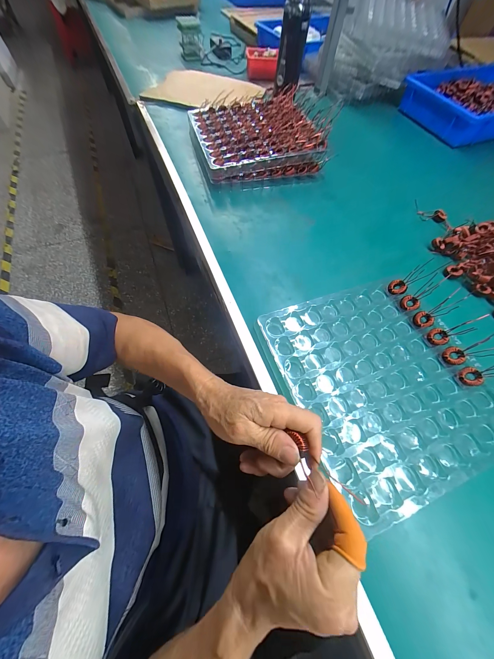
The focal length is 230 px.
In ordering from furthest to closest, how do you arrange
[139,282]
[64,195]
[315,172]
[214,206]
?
[64,195] → [139,282] → [315,172] → [214,206]

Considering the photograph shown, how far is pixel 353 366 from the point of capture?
1.109 ft

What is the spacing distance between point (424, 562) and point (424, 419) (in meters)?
0.151

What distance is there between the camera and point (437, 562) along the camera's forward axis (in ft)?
0.815

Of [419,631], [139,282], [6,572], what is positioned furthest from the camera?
[139,282]

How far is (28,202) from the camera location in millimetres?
1423

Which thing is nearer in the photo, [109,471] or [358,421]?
[109,471]

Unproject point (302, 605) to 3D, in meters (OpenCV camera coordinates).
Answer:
(0.037, 0.182, 0.152)

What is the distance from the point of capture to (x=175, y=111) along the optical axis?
2.126ft

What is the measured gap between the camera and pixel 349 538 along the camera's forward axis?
164 millimetres

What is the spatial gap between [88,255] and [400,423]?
5.154 ft

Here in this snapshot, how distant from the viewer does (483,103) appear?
77.0cm

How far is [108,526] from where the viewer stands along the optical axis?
0.684ft

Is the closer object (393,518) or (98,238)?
(393,518)

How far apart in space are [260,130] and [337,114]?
7.30 inches

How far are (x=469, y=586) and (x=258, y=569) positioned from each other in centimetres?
24.8

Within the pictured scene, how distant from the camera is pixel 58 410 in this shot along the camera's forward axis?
20.6 centimetres

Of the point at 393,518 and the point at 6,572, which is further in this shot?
the point at 393,518

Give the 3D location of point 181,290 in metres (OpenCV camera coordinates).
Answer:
(-0.369, -0.217, 1.295)

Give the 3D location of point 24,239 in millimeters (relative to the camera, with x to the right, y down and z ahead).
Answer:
(-1252, -503, 1296)

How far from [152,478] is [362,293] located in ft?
1.403

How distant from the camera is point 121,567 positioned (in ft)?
0.715

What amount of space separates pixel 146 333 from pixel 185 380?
0.334 ft
